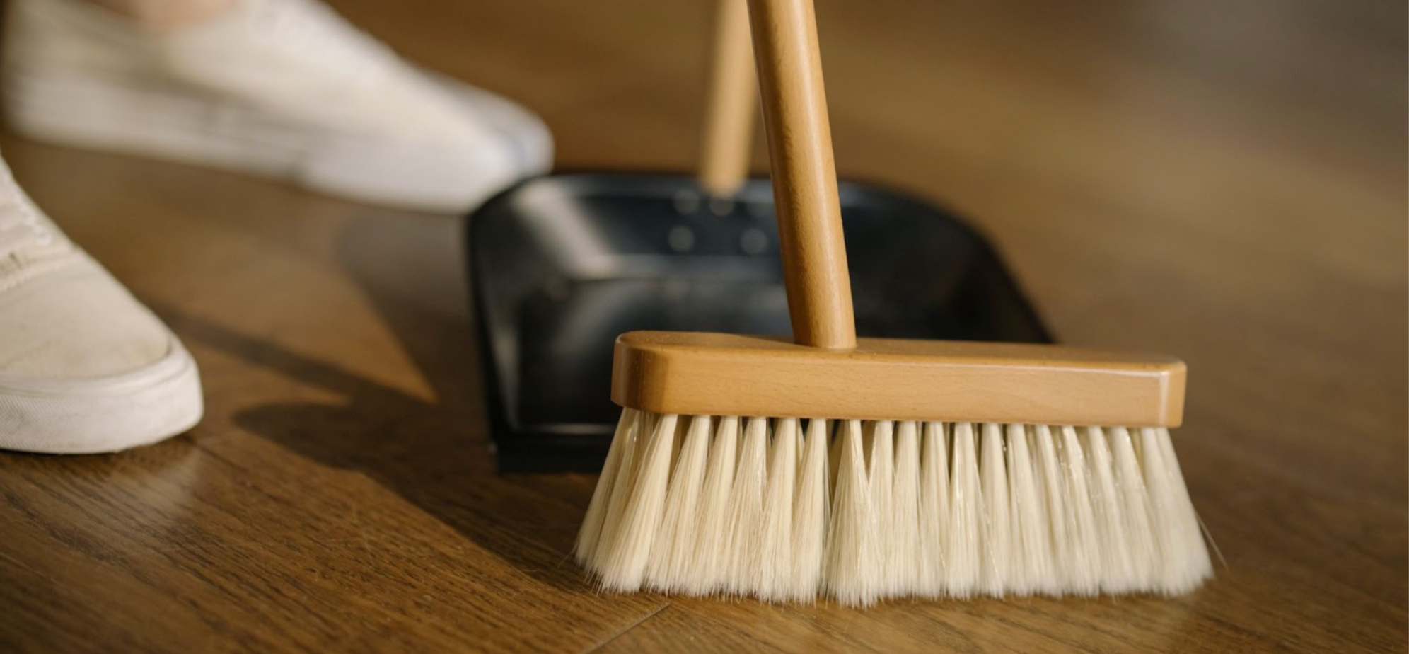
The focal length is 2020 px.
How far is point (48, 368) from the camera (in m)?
1.006
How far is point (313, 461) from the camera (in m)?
1.064
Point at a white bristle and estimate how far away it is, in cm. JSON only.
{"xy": [890, 512], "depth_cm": 95.7}
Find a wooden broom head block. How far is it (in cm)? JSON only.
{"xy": [895, 382], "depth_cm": 94.3}
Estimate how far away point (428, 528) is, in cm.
101.3
